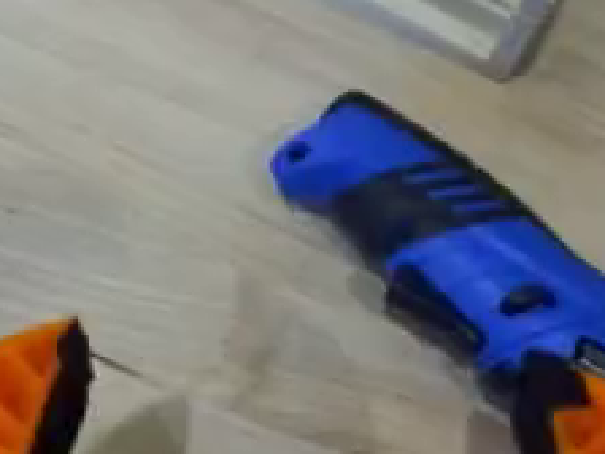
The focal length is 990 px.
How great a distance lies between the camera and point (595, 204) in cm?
34.9

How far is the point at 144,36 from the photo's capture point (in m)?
0.354

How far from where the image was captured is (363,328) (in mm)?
326

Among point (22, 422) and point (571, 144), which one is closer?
point (22, 422)

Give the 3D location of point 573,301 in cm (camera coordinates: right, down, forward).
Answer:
(8.0, 2.2, 29.2)

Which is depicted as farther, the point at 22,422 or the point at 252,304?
the point at 252,304

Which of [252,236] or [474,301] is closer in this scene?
[474,301]

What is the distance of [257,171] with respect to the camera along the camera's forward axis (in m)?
0.342

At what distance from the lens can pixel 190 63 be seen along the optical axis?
0.352 meters

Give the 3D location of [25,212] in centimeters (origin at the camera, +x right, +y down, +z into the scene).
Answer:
(-9.2, -0.5, 32.9)

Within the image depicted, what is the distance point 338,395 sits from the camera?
0.318 meters

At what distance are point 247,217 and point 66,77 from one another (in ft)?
0.264

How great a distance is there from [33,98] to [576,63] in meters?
0.194

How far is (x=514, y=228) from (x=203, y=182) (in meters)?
0.105

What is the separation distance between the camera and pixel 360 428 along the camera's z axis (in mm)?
315

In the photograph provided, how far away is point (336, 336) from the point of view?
32.5 centimetres

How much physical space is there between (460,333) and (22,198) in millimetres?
151
